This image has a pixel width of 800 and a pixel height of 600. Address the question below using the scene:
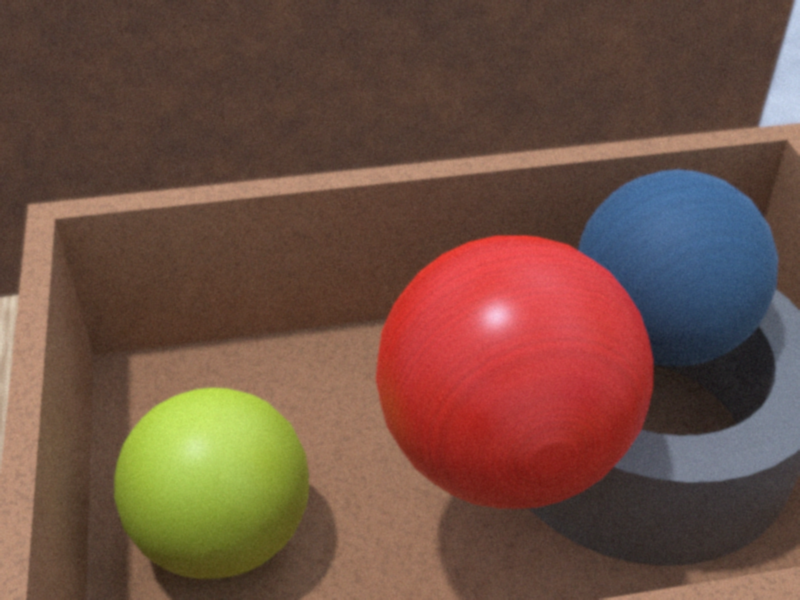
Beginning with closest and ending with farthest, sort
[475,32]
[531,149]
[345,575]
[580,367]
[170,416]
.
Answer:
[580,367], [170,416], [345,575], [475,32], [531,149]

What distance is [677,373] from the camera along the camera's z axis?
430 mm

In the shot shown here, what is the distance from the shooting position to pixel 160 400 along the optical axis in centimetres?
41.9

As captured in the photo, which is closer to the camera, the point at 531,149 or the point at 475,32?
the point at 475,32

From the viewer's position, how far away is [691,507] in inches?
13.51

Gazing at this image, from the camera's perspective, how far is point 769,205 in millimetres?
443

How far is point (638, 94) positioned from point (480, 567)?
2.051 ft

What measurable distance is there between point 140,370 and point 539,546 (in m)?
0.172

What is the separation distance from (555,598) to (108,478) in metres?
0.165

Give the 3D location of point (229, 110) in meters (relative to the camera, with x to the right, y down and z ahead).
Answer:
(-0.131, -0.146, 0.827)

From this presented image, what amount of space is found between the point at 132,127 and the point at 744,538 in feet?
1.949

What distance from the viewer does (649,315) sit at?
1.123ft

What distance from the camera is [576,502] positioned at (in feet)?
1.178

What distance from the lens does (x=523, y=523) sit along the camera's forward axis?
0.379 meters

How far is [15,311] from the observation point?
1.513 ft

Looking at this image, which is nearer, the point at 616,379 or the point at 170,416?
the point at 616,379

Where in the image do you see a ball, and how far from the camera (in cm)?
(687, 261), 33.5 cm

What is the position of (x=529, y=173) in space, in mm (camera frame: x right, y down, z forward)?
(49, -48, 410)
